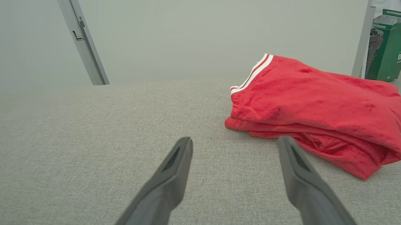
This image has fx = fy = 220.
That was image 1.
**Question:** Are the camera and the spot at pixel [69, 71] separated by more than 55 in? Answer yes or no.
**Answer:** No

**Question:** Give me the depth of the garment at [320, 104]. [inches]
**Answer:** 9 in

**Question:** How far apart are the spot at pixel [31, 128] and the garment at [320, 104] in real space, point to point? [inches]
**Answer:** 17 in

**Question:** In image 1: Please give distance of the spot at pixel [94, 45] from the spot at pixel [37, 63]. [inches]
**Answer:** 9 in

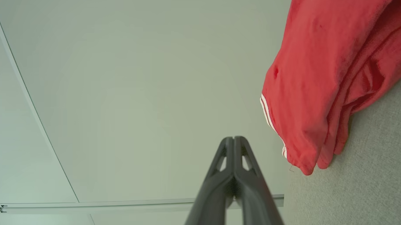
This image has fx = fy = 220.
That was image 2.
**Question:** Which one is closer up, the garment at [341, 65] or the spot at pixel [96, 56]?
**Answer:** The garment at [341, 65]

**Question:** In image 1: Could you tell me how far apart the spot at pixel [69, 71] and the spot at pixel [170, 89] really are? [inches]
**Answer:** 24 in

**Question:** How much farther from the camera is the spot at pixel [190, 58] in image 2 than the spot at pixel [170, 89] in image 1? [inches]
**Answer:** 10 in

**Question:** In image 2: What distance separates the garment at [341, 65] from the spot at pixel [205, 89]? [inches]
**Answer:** 23 in

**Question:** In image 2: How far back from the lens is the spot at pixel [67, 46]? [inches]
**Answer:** 28 in

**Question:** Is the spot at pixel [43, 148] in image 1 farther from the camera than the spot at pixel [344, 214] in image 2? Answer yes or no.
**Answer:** Yes

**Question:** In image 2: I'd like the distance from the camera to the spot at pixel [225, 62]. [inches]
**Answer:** 27 in

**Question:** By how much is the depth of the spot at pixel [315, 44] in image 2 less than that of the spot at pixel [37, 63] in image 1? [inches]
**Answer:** 28 in

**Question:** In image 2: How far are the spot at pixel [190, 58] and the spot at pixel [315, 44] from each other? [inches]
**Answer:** 22 in

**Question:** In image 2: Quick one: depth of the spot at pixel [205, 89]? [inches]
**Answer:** 29 in

